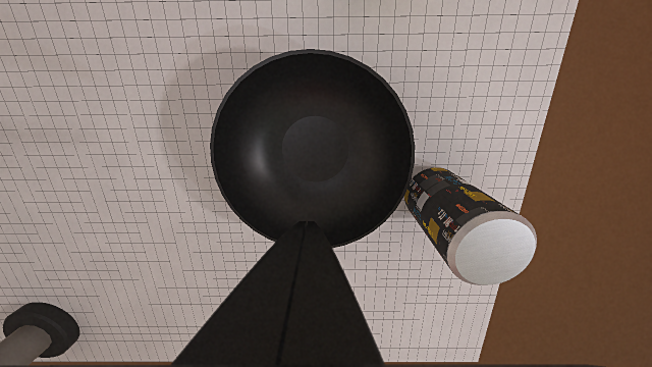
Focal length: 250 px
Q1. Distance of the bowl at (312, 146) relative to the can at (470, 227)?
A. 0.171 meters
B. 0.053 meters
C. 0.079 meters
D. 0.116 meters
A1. A. 0.171 meters

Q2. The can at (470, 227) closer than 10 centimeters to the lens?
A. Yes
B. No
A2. B. No

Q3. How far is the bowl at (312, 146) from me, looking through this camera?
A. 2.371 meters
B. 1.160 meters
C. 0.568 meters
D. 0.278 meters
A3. D. 0.278 meters

